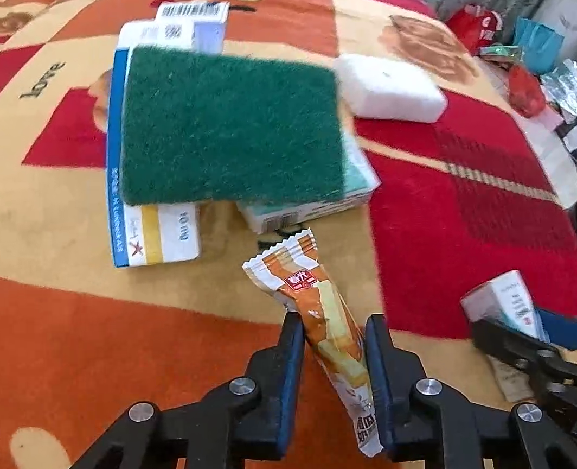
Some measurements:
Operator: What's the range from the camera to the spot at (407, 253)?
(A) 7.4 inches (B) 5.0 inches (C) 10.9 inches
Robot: A
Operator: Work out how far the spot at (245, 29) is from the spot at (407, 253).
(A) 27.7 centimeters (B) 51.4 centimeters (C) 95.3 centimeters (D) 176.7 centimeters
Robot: A
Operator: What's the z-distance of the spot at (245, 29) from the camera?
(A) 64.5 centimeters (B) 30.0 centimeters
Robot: B
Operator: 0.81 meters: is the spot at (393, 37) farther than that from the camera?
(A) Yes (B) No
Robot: B
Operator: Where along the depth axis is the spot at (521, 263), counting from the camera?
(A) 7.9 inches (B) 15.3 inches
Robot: A
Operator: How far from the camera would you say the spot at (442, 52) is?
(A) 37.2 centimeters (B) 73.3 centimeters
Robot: A
